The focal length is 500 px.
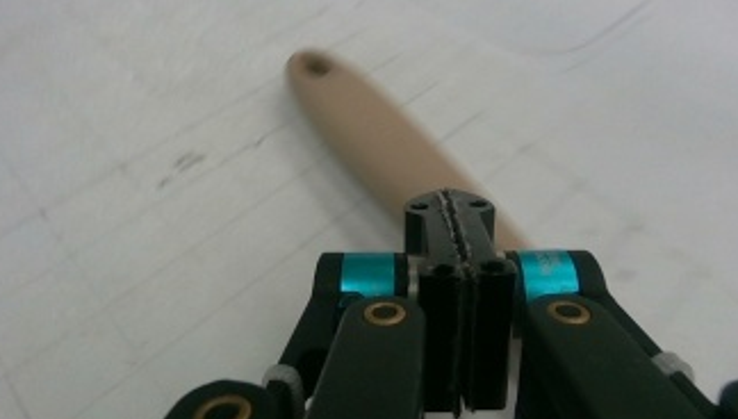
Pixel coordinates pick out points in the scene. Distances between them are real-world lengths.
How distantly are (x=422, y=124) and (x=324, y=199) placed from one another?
4.2cm

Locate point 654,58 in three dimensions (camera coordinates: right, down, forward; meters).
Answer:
(0.105, -0.056, 0.177)

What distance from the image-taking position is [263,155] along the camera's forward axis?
154mm

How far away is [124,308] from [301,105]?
79 millimetres

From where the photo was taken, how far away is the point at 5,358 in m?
0.120

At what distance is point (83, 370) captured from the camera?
118 mm

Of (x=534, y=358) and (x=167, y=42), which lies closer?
(x=534, y=358)

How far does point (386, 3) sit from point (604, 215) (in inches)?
4.72

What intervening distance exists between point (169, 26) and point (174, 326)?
12.4cm

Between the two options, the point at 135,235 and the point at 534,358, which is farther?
the point at 135,235

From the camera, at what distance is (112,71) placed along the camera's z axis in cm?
17.8

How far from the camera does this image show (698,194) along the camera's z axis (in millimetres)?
141

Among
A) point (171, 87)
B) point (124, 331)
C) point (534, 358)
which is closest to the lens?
point (534, 358)

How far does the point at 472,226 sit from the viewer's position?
0.274 feet

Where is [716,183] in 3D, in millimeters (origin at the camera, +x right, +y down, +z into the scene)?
(105, -8, 143)

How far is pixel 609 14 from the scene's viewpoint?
0.631 feet

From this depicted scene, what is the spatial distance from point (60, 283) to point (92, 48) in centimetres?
9.7

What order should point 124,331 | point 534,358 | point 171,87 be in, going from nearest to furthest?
point 534,358, point 124,331, point 171,87

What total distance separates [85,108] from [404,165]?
111mm

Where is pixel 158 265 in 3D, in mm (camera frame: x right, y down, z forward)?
(-55, 15, 133)

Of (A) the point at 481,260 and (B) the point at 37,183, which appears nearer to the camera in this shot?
(A) the point at 481,260

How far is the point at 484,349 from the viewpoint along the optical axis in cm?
7.4

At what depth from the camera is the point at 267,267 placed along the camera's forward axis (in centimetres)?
13.2
